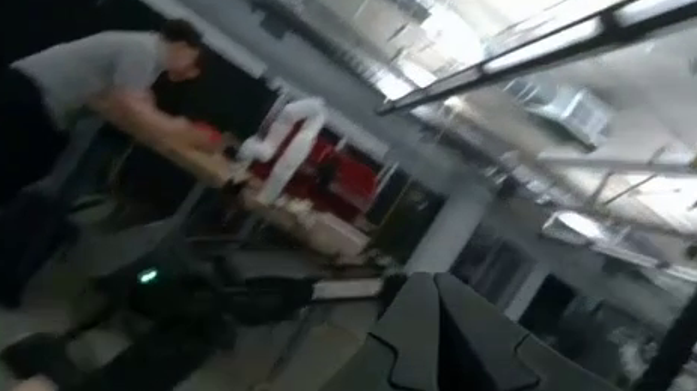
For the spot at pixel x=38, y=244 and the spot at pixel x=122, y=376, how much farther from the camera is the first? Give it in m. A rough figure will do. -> 1.9m.
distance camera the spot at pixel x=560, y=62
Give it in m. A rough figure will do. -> 2.3m.
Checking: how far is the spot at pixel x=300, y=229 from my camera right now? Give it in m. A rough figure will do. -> 2.6m.
